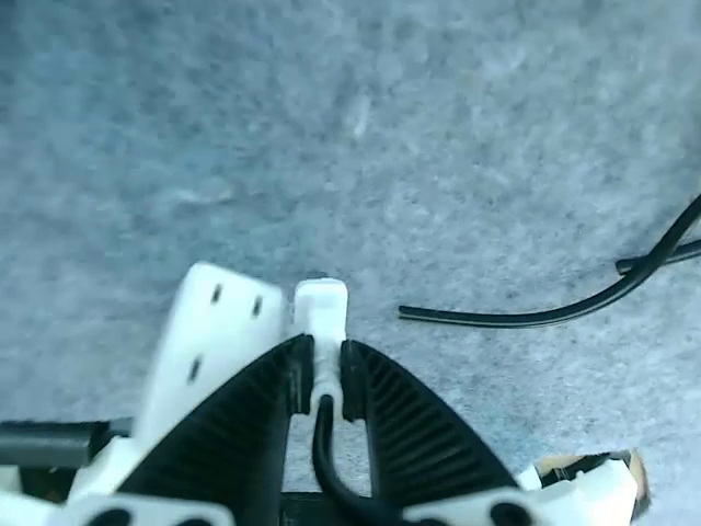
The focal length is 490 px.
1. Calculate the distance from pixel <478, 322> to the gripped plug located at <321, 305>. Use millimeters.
Around 62 millimeters, point to point.
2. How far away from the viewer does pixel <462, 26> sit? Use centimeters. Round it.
The depth is 12 centimeters.
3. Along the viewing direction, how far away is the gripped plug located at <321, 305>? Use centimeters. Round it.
14 centimeters, roughly.
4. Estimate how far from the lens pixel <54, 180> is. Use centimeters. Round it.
The camera is 13 centimeters from pixel <54, 180>.
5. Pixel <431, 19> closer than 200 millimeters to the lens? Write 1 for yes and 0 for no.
1
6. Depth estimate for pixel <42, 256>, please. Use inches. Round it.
6 inches from the camera.
